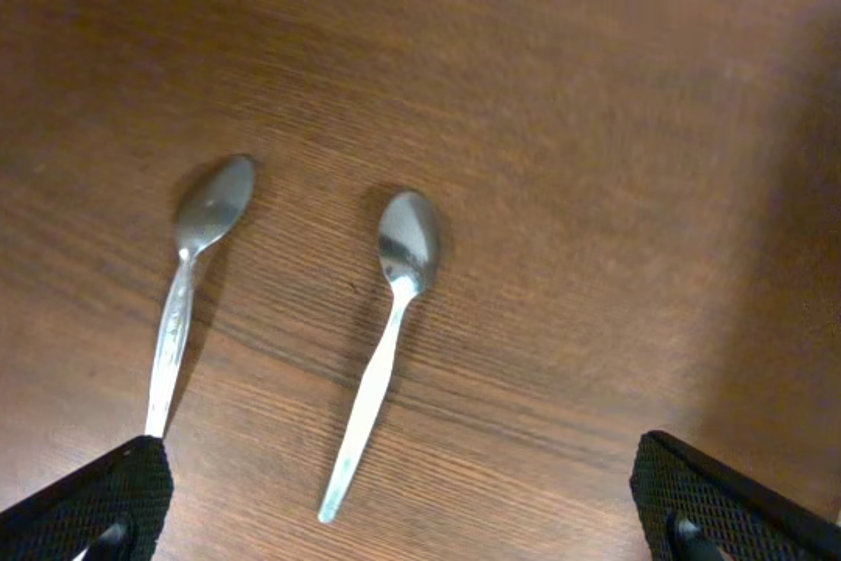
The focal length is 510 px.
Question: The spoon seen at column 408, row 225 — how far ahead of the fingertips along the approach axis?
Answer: 121 mm

